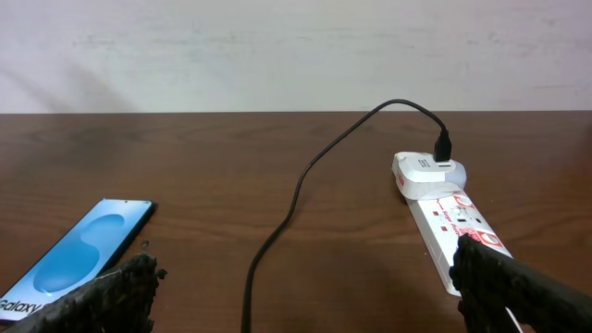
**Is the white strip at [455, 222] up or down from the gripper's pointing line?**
Down.

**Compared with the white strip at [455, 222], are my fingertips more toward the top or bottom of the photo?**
Bottom.

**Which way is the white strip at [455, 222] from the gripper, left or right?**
Right.

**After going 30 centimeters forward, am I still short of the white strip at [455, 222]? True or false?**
False.

